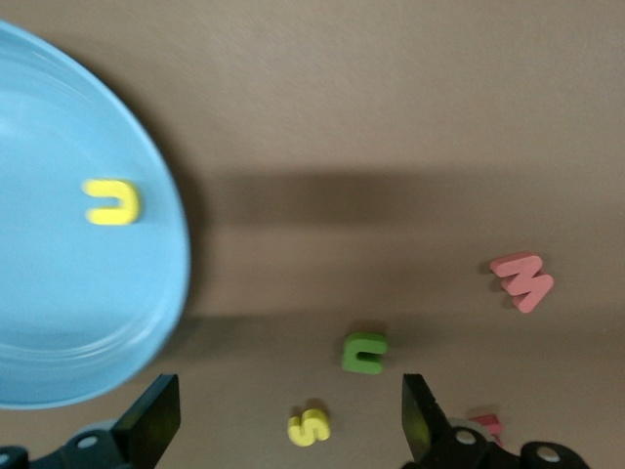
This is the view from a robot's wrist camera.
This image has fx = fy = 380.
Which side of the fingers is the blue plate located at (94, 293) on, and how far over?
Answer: 113 millimetres left
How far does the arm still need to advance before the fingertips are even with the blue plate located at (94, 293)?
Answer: 48 millimetres
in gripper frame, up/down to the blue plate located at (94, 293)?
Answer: 28 millimetres up
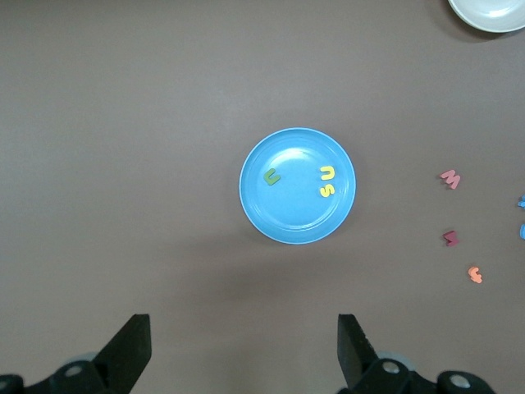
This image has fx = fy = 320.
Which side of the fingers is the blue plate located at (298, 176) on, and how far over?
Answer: 67 millimetres right
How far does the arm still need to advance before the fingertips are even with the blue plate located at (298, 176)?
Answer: 398 millimetres
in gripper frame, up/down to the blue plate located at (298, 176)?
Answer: 70 millimetres up
